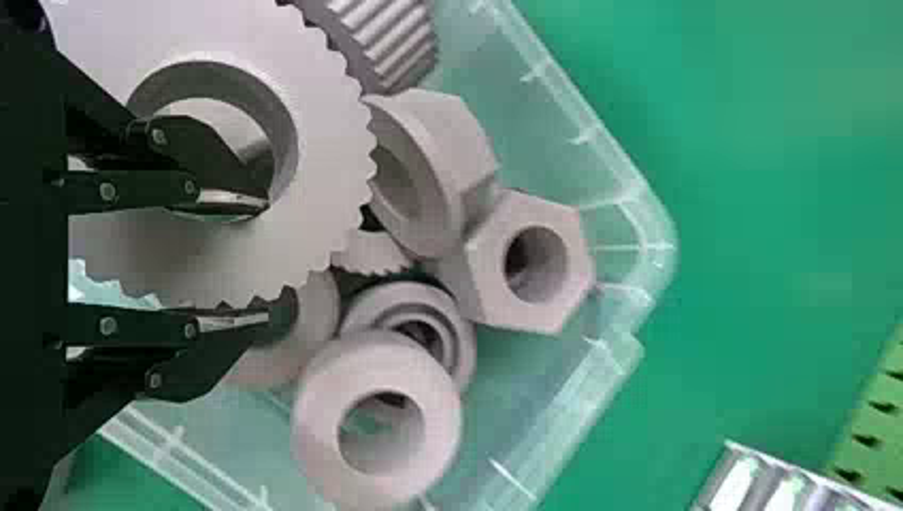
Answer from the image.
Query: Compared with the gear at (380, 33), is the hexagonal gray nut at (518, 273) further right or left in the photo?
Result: right
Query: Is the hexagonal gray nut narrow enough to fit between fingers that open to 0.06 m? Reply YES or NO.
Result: NO.
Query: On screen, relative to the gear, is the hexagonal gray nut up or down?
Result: down
